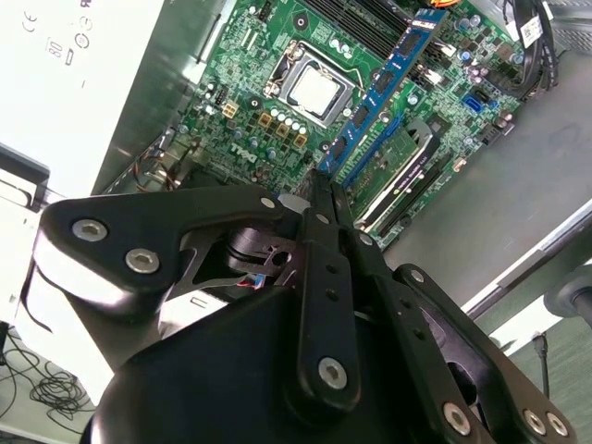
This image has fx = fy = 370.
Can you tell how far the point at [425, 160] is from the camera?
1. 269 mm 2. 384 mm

1. 269 mm

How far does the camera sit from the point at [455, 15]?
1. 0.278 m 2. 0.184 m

1. 0.278 m

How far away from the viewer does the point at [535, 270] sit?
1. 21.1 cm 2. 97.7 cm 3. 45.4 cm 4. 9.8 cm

1. 21.1 cm

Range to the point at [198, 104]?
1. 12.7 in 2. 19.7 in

1. 12.7 in

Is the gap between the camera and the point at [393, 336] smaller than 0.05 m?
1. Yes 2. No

2. No

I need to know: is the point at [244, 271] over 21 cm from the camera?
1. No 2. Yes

1. No

